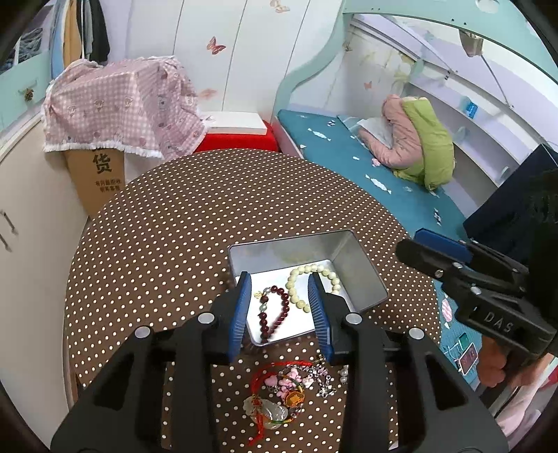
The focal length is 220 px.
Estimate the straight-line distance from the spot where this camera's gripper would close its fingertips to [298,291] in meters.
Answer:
0.125

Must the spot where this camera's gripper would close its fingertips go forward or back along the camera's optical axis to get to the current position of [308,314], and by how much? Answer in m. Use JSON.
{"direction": "forward", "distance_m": 0.098}

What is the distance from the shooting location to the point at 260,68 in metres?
1.179

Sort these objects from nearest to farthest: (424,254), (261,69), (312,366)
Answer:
(424,254) → (312,366) → (261,69)

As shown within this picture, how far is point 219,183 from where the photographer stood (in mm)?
346

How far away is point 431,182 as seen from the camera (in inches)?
43.57

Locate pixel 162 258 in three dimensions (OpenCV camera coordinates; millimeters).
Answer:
(-143, 41, 233)

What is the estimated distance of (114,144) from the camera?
2.061 feet

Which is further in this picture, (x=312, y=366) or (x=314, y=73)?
(x=314, y=73)

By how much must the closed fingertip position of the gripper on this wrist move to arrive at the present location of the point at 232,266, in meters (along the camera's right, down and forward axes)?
(-0.040, 0.001, 0.047)

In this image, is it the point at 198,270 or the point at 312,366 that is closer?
the point at 312,366

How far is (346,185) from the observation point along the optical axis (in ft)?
1.413

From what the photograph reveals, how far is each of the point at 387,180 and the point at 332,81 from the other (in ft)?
2.954

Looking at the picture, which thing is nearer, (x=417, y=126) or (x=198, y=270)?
(x=198, y=270)

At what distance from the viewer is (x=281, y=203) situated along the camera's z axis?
34.7 cm

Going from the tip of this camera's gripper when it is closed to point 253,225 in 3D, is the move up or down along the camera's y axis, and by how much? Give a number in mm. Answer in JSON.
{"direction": "up", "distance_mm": 34}

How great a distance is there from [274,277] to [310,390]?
0.457 feet

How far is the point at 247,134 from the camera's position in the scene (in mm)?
1246

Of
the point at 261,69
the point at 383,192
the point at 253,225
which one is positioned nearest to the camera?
the point at 253,225

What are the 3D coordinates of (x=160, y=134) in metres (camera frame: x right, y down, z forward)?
(-0.641, -0.488, 0.958)

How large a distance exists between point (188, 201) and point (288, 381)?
275 mm

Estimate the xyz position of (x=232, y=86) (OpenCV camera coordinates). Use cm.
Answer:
(-32.4, -95.8, 123.2)

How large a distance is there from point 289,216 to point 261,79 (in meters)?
1.364

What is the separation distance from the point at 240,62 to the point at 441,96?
1.554m

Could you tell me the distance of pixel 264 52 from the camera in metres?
1.085

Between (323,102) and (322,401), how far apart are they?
1773 millimetres

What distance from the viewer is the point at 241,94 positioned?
1.298 m
